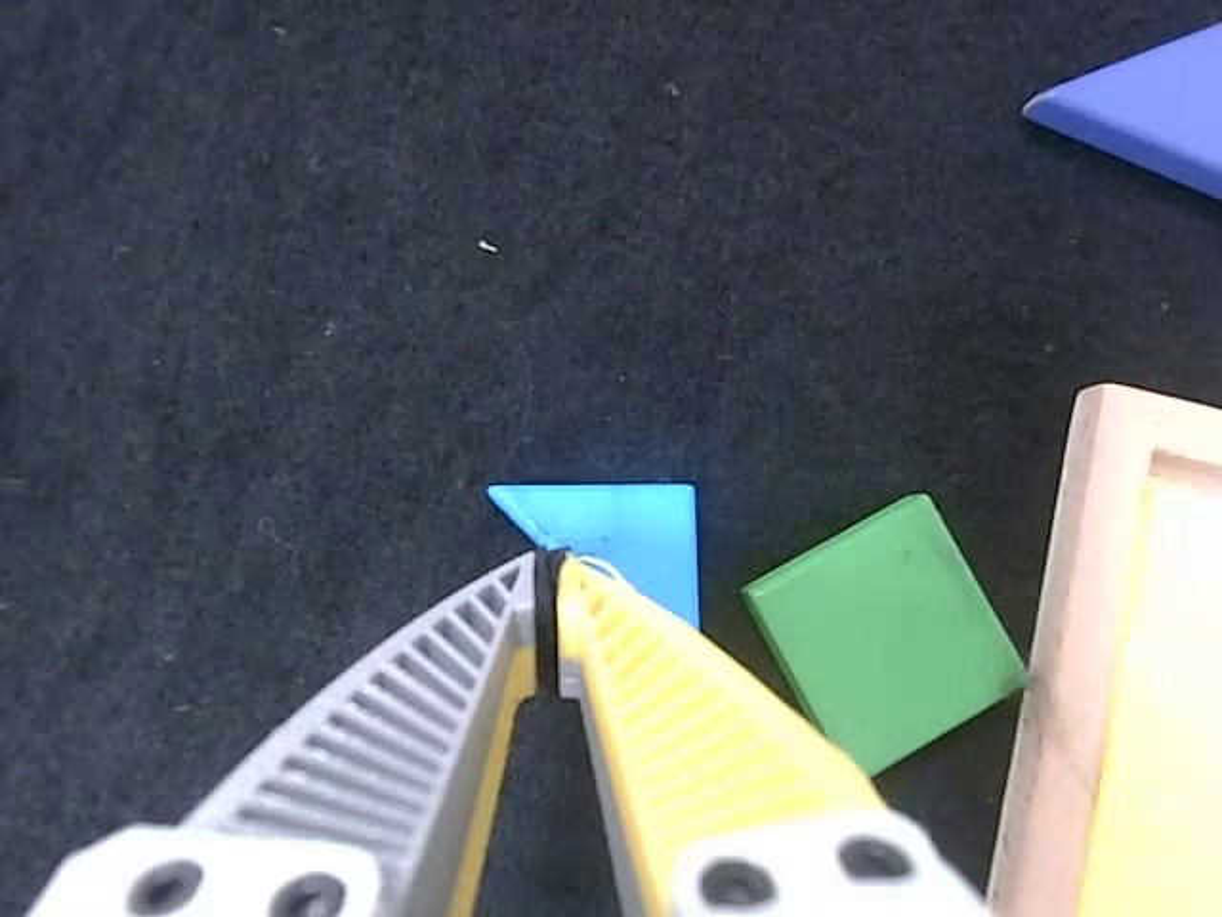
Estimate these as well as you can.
Width-wise, the green square @ 881,625 comes in at 1.4 in.
The real-world distance between the green square @ 881,625 and the small blue triangle @ 638,526 is approximately 1.7 in.
The range from the camera to the small blue triangle @ 638,526 is 5.5 in.
